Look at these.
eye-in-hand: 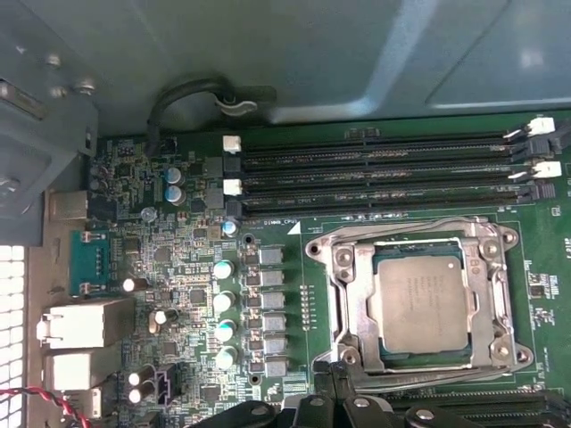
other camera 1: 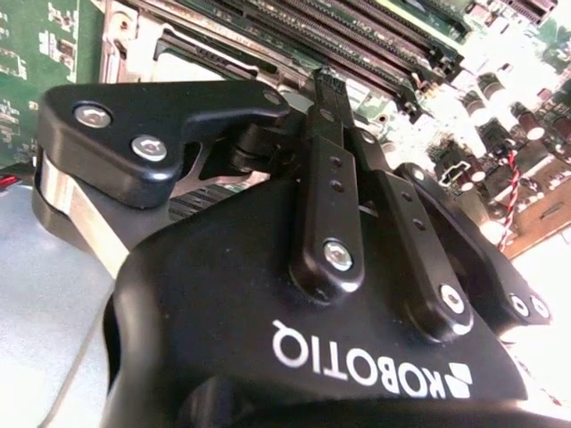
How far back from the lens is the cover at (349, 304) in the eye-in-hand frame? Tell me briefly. About 16.3 centimeters.
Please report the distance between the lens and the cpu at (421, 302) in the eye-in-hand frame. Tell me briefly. Estimated at 16.0 centimeters.
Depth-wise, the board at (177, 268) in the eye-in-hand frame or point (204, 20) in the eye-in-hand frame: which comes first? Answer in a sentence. That would be point (204, 20) in the eye-in-hand frame.
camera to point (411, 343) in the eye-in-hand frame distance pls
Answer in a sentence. It's roughly 15.9 centimeters from the lens.
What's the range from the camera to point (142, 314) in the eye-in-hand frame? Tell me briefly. Estimated at 17.1 centimeters.
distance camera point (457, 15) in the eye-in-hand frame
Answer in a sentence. That's 10.6 centimeters.
